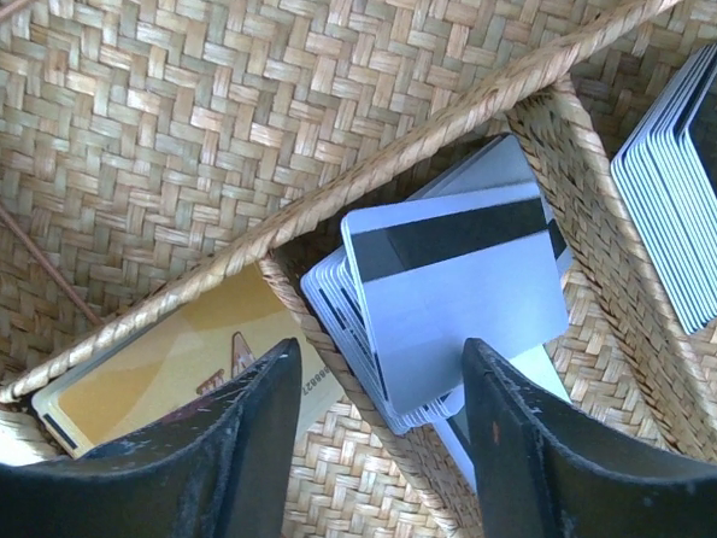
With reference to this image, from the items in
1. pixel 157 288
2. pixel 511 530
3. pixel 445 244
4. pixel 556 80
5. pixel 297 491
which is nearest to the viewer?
pixel 511 530

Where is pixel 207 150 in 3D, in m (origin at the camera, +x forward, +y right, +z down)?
(0.180, -0.050, -0.040)

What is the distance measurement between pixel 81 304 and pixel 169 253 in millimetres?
36

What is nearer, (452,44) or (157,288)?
(452,44)

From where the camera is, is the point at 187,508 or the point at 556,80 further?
the point at 556,80

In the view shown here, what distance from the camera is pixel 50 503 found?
1.77 inches

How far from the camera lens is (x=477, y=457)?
4.77 inches

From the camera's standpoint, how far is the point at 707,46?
0.540ft

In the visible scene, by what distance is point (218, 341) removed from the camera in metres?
0.165

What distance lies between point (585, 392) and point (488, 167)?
10.4 cm

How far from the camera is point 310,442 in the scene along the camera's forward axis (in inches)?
8.29

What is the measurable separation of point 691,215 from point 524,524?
8.8 cm

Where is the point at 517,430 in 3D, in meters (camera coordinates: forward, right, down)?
(0.084, 0.027, 0.027)

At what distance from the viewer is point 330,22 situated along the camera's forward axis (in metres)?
0.169

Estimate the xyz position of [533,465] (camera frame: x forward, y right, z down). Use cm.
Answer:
(7.5, 2.6, 2.9)

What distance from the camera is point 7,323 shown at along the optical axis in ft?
0.524

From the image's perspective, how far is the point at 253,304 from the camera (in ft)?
0.556

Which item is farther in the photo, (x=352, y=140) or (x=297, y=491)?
(x=297, y=491)

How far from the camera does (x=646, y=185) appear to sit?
0.121 metres

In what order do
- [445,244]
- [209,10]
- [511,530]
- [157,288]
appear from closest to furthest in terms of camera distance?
[511,530], [445,244], [209,10], [157,288]

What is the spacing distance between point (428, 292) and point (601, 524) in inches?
3.56

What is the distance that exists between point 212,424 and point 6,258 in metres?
0.130

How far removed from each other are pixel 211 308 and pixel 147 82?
0.252ft
